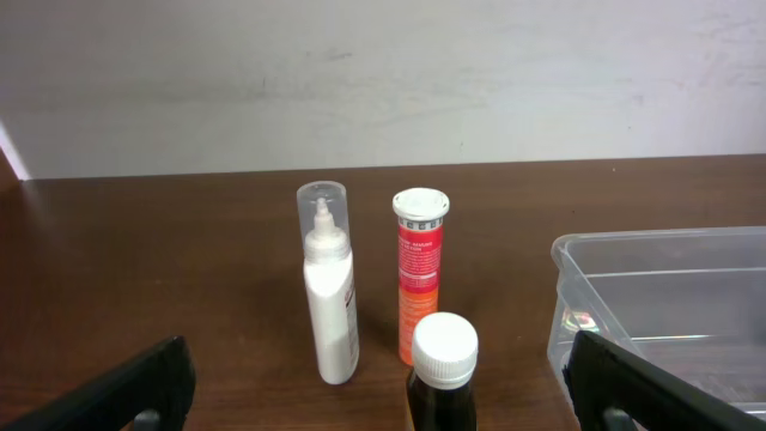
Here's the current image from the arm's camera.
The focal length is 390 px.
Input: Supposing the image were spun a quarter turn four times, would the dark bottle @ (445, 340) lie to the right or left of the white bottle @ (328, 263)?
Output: Right.
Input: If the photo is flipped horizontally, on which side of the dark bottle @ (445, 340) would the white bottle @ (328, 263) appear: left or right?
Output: Right.
